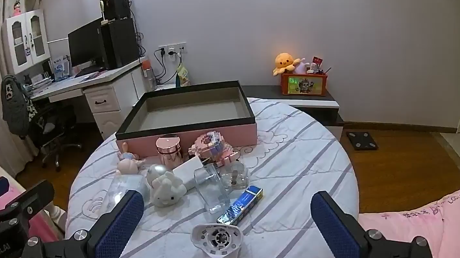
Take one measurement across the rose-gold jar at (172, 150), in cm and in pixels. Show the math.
Real span ~ 3.8 cm
Opposite edges: (159, 154), (180, 149)
Span in pixels = sqrt((180 - 159)**2 + (154 - 149)**2) = 22 px
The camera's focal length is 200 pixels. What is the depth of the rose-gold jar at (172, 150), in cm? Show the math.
Depth = focal length * real span / span in pixels = 200 * 3.8 / 22 = 34.5 cm
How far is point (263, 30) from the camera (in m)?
1.323
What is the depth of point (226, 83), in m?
0.558
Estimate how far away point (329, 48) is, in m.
1.306
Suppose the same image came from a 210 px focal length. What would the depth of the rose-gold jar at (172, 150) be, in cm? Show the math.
Depth = focal length * real span / span in pixels = 210 * 3.8 / 22 = 36.3 cm
